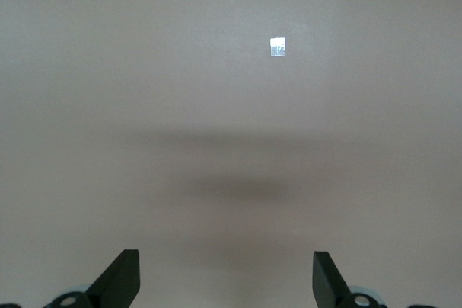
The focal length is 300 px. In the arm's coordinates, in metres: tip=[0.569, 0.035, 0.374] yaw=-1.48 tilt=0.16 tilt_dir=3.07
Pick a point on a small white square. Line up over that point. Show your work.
Small white square: pixel (278, 43)
Going straight down, the gripper lands at: (245, 128)
Error right in the picture ≈ 0.060 m
Error up in the picture ≈ 0.146 m
Picture right, in the arm's axes = (cos(yaw), sin(yaw)) = (cos(-1.48), sin(-1.48)) = (0.091, -0.996)
Picture up, in the arm's axes = (-sin(yaw), cos(yaw)) = (0.996, 0.091)
Move = error right × picture right + error up × picture up = 0.060 × (0.091, -0.996) + 0.146 × (0.996, 0.091) = (0.151, -0.046) m
Target = tip + move = (0.569, 0.035) + (0.151, -0.046) = (0.720, -0.011) m
Distance to move = √(0.151² + (-0.046)²) = 0.158 m
Lined up before the move (within 0.02 m)? 0.158 ≥ 0.02, so no
